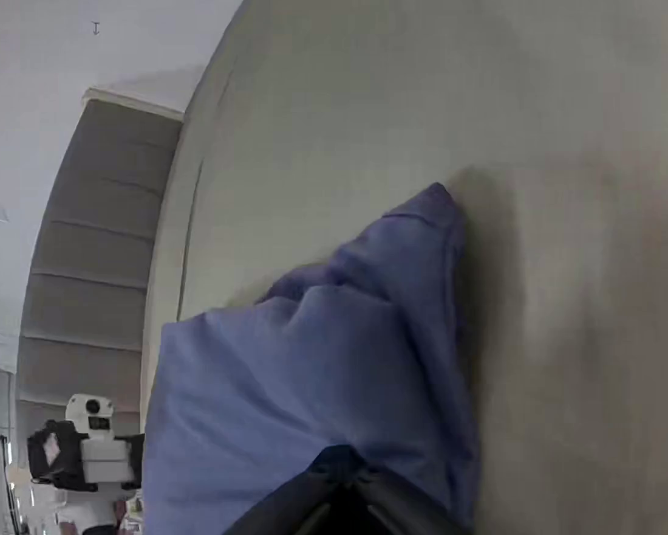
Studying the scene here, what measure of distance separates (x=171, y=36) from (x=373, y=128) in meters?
1.076

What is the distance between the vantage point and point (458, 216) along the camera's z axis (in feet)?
0.340

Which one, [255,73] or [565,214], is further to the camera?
[255,73]

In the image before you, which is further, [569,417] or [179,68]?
[179,68]

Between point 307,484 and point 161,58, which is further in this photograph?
point 161,58

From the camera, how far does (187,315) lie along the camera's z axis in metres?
0.362

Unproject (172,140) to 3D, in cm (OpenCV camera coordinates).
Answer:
(-55.4, -44.7, 106.4)

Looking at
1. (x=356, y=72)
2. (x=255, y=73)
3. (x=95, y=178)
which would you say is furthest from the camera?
(x=95, y=178)

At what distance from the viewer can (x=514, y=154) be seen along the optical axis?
9.2 centimetres

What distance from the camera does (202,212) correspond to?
1.292 feet

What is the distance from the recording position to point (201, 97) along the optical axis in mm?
739

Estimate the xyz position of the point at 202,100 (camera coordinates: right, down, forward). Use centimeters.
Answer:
(-30.3, -39.1, 71.0)

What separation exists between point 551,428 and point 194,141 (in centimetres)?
69.2

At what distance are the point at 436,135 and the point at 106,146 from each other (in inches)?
45.56

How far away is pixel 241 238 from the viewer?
260 mm

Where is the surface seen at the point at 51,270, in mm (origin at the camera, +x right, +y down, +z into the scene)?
(-761, -16, 730)

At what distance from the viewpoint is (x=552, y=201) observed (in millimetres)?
80

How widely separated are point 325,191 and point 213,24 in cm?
101.3

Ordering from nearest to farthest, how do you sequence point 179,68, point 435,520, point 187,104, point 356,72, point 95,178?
point 435,520 < point 356,72 < point 95,178 < point 179,68 < point 187,104

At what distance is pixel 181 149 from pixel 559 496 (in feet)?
3.160

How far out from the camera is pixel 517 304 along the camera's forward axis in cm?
8.3

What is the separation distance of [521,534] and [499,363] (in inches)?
1.91

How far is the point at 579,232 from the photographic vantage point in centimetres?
7.2
